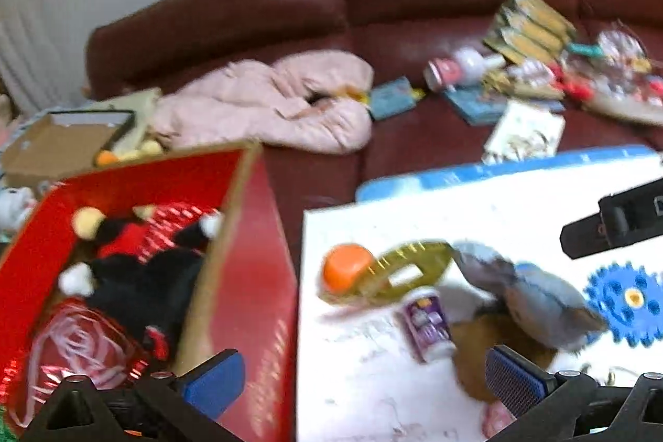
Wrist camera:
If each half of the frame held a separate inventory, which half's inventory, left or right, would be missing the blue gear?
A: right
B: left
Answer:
B: left
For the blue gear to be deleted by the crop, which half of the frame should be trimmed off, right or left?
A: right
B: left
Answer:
A: right
